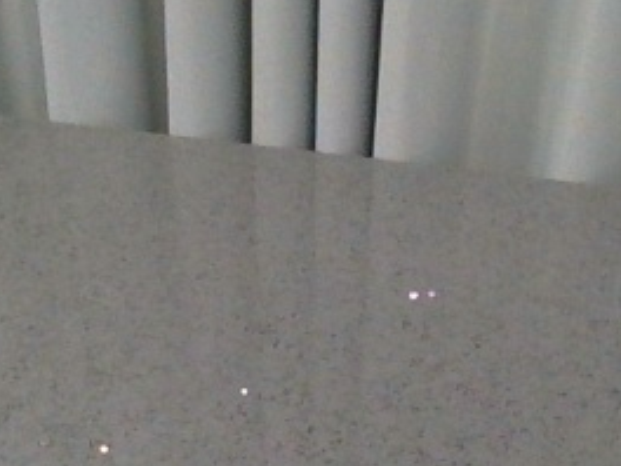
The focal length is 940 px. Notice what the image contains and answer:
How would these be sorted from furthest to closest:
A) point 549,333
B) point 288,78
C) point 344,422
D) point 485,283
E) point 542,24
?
point 288,78
point 542,24
point 485,283
point 549,333
point 344,422

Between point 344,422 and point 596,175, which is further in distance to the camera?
point 596,175

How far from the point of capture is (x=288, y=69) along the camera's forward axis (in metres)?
0.722

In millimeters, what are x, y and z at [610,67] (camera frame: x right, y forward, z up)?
(213, 666, 117)

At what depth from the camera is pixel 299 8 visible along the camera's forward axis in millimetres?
699

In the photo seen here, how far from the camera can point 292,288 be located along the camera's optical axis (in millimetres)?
565

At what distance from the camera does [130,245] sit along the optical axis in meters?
0.610

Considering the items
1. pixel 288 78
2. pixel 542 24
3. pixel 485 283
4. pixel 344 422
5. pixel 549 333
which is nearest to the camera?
pixel 344 422

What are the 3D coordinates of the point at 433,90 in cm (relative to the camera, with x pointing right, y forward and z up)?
(9.3, 70.8, 10.5)

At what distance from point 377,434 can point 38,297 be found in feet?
0.741

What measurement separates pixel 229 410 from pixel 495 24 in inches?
14.62

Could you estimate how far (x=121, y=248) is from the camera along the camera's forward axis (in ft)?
1.992

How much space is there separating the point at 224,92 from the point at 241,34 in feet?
0.156

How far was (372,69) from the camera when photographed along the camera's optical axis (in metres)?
0.717

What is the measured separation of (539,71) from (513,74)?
0.020 meters

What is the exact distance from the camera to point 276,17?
0.702 metres

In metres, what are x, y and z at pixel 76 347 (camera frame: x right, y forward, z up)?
(-0.125, 0.510, -0.062)

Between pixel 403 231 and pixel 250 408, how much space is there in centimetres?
21.2

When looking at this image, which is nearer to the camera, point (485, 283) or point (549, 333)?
point (549, 333)

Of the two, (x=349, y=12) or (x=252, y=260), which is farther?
(x=349, y=12)

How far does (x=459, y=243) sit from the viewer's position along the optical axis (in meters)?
0.620

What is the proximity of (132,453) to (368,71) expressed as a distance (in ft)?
1.245

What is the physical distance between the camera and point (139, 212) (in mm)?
652
